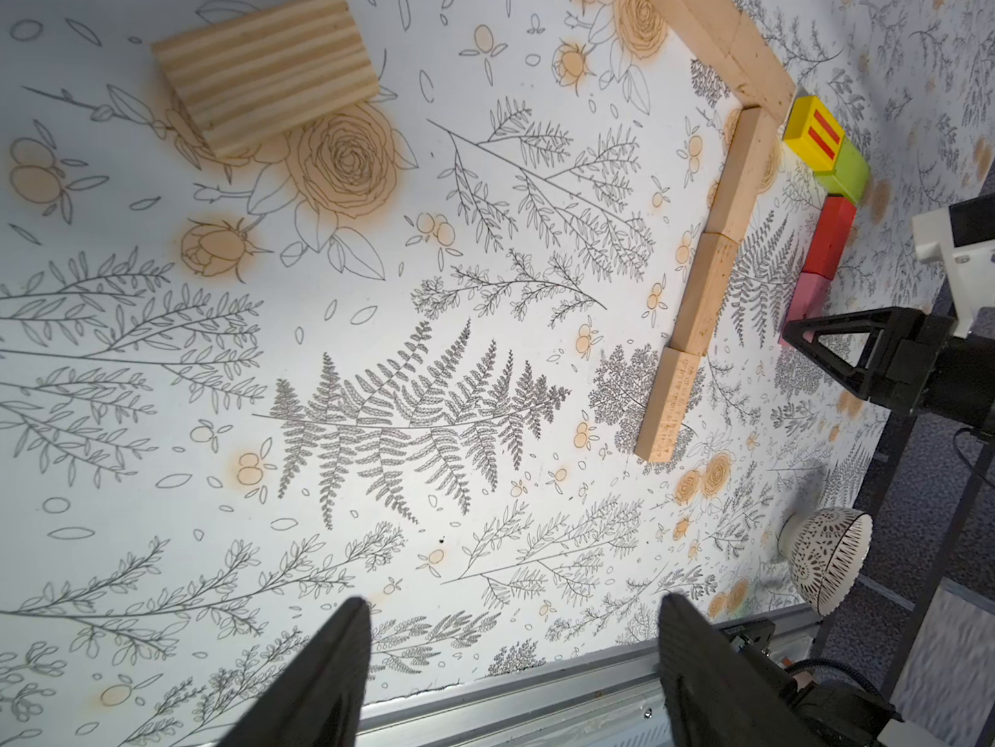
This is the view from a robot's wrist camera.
Query: depth of the pink block @ <810, 296>
A: 61 centimetres B: 37 centimetres
Result: B
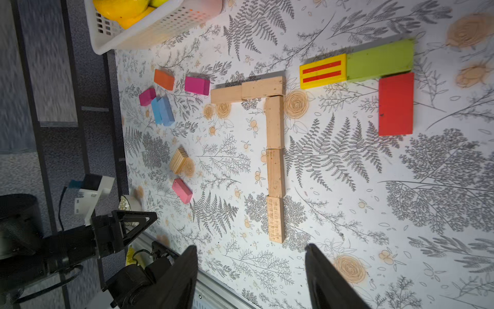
Query: depth of the green block @ <388, 59>
A: 10 centimetres B: 19 centimetres C: 38 centimetres D: 5 centimetres
Result: B
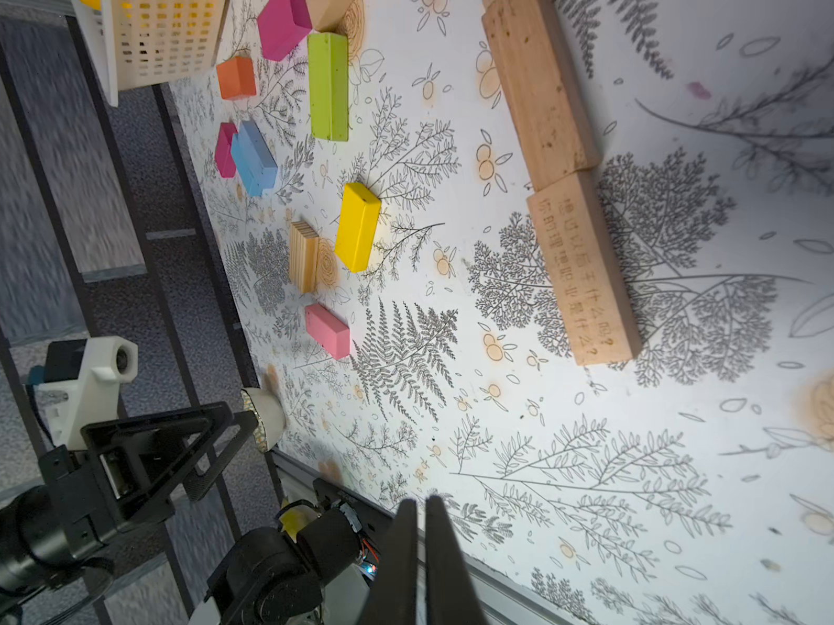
Query: depth of the yellow block @ <361, 205>
A: 25 centimetres B: 80 centimetres C: 143 centimetres D: 45 centimetres
Result: A
